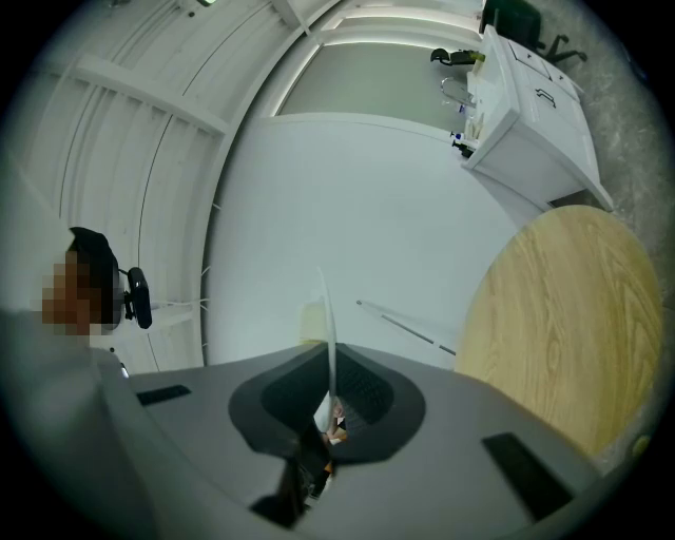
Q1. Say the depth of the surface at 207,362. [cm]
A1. 179.3 centimetres

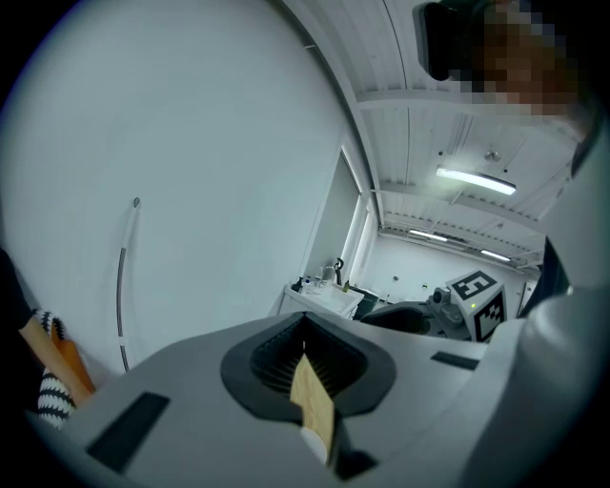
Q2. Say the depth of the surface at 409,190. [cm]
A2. 213.1 centimetres

